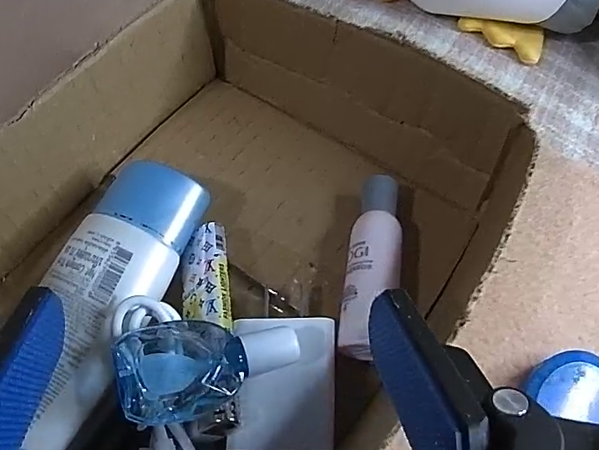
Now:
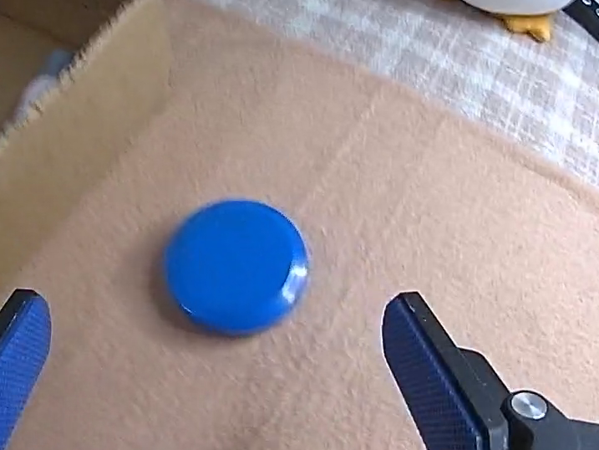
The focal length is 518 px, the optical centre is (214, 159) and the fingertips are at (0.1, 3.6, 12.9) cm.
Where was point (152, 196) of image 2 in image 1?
[484, 343]
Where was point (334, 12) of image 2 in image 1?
[597, 129]
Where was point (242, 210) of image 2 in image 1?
[574, 361]
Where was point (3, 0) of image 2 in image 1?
[262, 82]
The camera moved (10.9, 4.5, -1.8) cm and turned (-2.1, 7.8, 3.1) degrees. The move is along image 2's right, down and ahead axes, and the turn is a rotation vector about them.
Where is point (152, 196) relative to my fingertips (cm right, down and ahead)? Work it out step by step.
Match in image 1: (484, 343)
Lens distortion: too large to triangulate
Depth: about 20.7 cm
Right of the camera = (x - centre x) * depth / focal length = (152 - 214) * 20.7 / 518 = -2.5 cm
Down from the camera = (y - centre y) * depth / focal length = (196 - 159) * 20.7 / 518 = 1.5 cm
Offset = (right, down, depth) - fingertips = (-2.5, 1.5, 20.7) - (0.1, 3.6, 12.9) = (-2.6, -2.1, 7.8) cm
Would closing now pinch that exact spot? no
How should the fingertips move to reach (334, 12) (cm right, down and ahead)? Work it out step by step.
Match in image 1: (597, 129)
Lens distortion: too large to triangulate
Depth: about 26.8 cm
Right of the camera: about 6.5 cm
Down from the camera: about -8.0 cm
Offset = (right, down, depth) - fingertips = (6.5, -8.0, 26.8) - (0.1, 3.6, 12.9) = (6.4, -11.6, 13.9) cm
Would closing now pinch that exact spot? no
